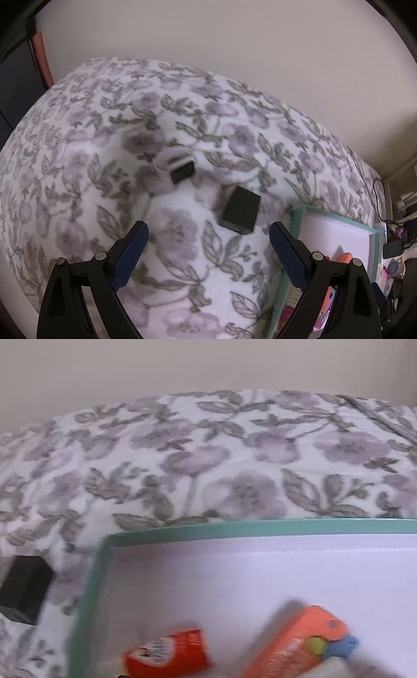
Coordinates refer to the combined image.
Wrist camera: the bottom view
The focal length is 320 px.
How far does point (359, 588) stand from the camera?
188 mm

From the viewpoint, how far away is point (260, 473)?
0.933 ft

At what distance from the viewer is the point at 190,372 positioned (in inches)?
16.81

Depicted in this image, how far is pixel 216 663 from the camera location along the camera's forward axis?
173 millimetres

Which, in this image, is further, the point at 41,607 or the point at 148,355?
the point at 148,355

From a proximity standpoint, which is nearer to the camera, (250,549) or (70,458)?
(250,549)

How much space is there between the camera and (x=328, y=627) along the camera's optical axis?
0.506 ft

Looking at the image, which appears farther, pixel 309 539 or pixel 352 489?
pixel 352 489

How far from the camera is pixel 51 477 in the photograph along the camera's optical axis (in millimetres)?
363

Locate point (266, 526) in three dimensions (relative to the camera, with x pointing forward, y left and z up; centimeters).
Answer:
(20.8, -3.8, -1.2)

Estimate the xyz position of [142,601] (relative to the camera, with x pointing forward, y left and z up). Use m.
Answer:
(0.214, 0.048, -0.063)

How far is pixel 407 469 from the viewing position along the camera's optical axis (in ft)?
0.865

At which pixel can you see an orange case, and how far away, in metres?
[287, 649], 0.150 metres

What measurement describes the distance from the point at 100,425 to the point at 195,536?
28.6cm

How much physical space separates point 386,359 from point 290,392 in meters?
0.144

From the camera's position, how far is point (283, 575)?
20.6cm

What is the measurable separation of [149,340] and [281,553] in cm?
36.3

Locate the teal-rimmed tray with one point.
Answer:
(291, 528)

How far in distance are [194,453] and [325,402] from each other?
18.0 cm
